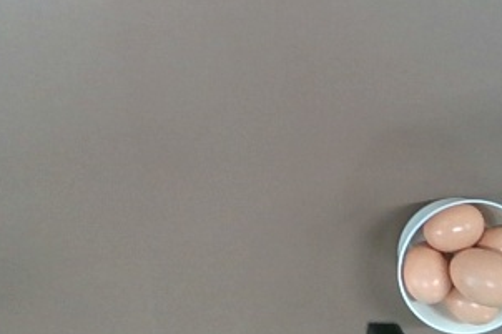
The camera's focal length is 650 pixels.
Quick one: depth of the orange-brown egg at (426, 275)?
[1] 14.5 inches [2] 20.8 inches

2

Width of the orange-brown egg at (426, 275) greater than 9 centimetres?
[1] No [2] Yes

1

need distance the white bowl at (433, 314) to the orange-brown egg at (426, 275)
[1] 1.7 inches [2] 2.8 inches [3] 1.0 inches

1

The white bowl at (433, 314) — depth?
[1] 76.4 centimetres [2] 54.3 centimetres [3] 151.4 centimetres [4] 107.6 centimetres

2

